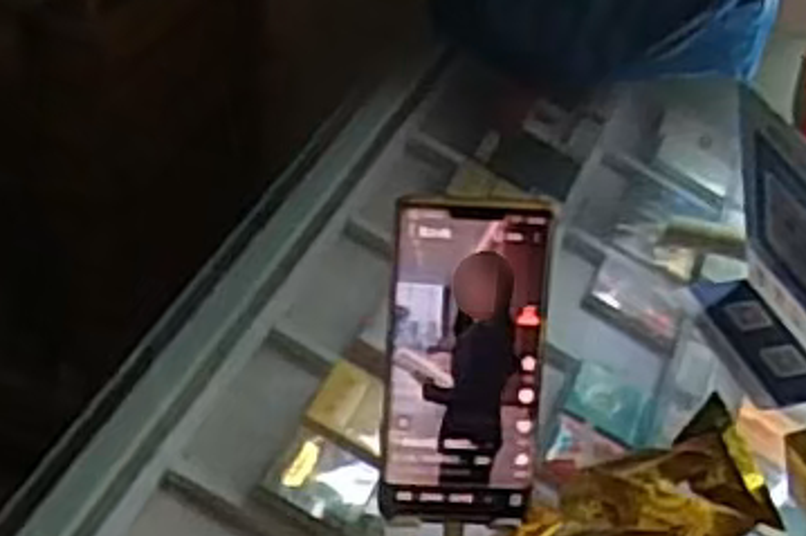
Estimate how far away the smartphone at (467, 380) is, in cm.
57.9
